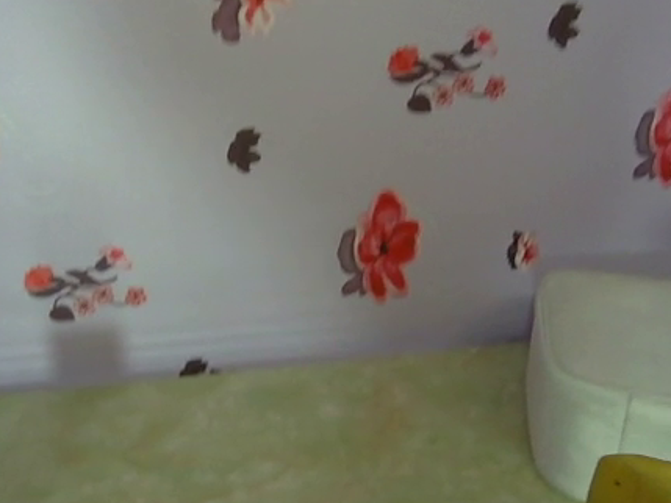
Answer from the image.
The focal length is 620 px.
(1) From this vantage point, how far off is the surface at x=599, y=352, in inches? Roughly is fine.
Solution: The surface at x=599, y=352 sits about 19 inches away.
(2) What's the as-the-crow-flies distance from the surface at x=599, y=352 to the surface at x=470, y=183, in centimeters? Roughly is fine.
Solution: Just about 23 centimeters.
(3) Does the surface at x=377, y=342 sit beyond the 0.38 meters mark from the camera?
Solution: Yes.
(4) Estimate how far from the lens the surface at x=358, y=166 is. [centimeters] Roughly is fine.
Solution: It's 61 centimeters away.
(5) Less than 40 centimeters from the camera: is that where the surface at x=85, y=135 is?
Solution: No.
